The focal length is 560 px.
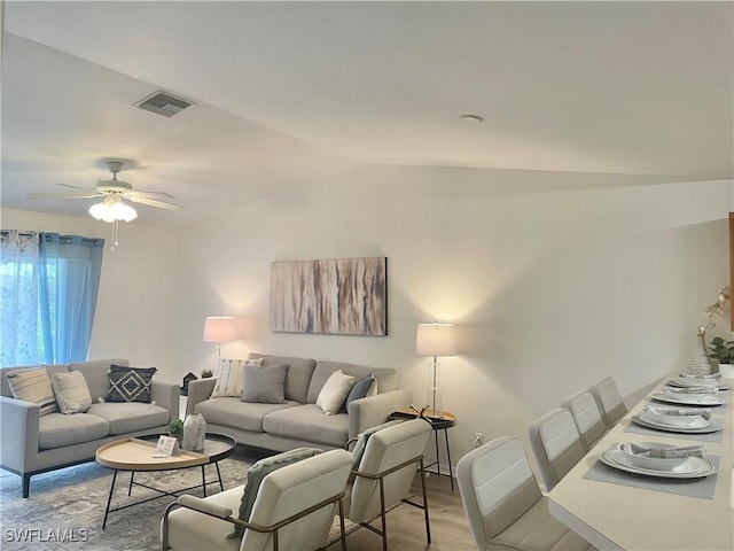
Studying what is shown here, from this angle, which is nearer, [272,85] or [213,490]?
[272,85]

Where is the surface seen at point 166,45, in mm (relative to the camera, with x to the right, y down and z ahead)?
(-904, -1039, 2518)

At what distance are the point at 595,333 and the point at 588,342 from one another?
0.29 ft

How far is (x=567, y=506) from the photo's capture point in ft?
4.44

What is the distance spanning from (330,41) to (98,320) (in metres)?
5.35

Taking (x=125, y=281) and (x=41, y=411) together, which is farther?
(x=125, y=281)

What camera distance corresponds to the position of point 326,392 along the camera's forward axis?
506 cm

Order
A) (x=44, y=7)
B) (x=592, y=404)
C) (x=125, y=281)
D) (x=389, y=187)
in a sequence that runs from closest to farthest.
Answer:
(x=44, y=7), (x=592, y=404), (x=389, y=187), (x=125, y=281)

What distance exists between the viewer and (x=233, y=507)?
2799 mm

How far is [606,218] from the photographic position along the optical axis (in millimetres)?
4168

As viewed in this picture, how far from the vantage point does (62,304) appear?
598 cm

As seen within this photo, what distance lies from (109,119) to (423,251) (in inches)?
109

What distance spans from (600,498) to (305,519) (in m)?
1.56

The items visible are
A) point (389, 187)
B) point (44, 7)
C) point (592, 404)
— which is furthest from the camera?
point (389, 187)

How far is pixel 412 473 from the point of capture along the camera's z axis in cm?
343

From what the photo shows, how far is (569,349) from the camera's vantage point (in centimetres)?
428

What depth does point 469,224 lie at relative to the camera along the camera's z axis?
4.84 m

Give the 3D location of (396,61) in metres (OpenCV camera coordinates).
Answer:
(0.12, -0.87, 2.26)

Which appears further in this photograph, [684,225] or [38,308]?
[38,308]

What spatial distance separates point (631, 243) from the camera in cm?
406

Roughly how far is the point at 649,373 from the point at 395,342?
218 centimetres

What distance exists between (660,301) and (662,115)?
2.04 metres

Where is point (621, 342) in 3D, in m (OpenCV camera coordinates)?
(1.85, 0.49, 4.06)
